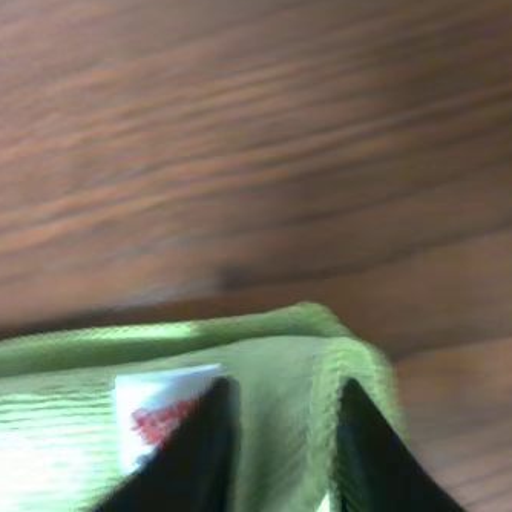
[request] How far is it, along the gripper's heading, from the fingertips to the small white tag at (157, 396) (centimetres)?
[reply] 2.3 centimetres forward.
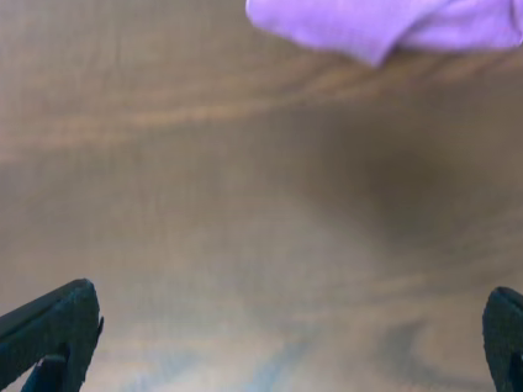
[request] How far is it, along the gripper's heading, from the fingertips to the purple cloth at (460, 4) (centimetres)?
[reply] 24.5 centimetres forward.
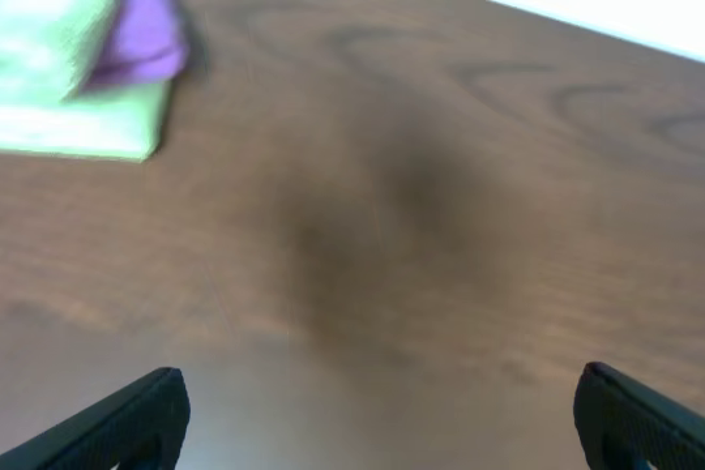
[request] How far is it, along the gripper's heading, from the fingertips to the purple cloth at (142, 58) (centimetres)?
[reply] 20.3 centimetres forward.
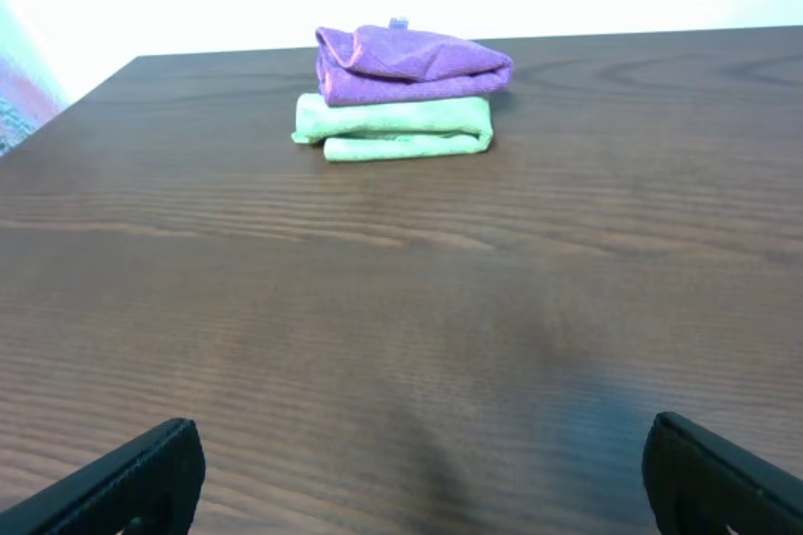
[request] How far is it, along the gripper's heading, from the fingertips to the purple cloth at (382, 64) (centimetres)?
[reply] 32.6 centimetres forward.
